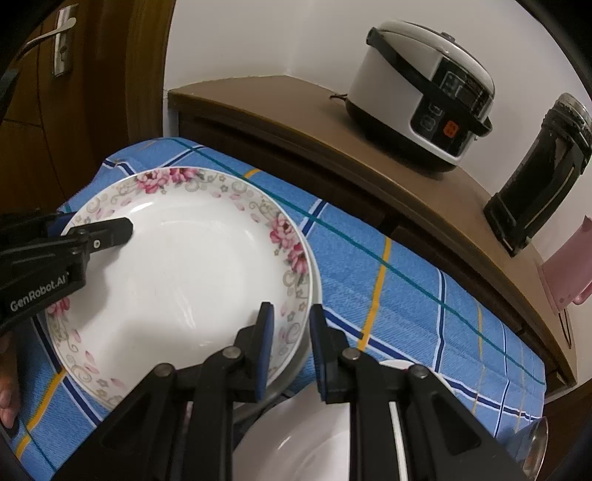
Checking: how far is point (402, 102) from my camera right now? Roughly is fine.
203 millimeters, roughly.

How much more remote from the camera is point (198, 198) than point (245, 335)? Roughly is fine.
By about 75 millimeters.

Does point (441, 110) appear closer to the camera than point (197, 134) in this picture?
Yes.

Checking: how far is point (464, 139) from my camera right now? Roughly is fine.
That's 210 millimeters.

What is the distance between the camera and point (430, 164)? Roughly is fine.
Maybe 253 millimeters.

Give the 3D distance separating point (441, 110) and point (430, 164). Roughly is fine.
They're about 85 millimeters apart.

